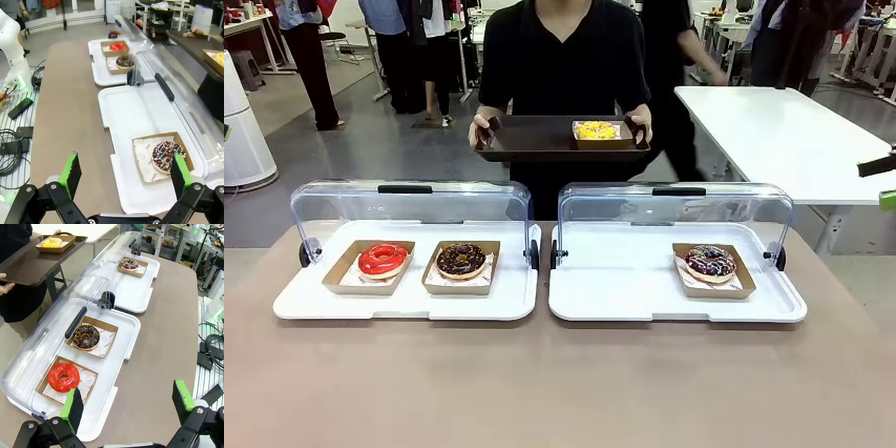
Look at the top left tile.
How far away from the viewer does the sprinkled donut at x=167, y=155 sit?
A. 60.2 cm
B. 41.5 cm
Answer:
B. 41.5 cm
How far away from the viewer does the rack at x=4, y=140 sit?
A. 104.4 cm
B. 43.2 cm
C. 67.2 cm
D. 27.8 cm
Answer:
C. 67.2 cm
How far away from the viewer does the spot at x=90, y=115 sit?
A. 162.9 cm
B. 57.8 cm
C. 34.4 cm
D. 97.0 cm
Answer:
B. 57.8 cm
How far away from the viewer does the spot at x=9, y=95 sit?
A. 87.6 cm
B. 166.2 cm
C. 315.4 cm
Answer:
A. 87.6 cm
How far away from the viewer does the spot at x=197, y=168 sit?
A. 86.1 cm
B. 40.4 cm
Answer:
B. 40.4 cm
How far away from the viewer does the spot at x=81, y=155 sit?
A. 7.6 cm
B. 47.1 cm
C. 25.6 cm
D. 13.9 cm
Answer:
B. 47.1 cm
